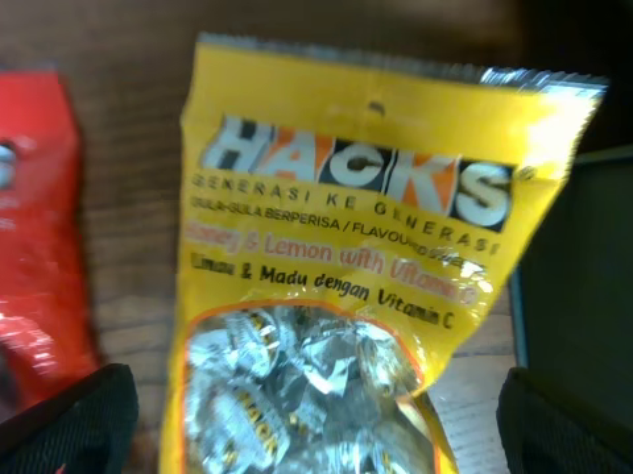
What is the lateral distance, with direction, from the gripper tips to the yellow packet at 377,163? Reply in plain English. 0.7in right, approximately.
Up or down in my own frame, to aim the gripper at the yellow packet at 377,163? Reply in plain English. Move up.
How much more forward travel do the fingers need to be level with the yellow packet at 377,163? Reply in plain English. 1.8in more.
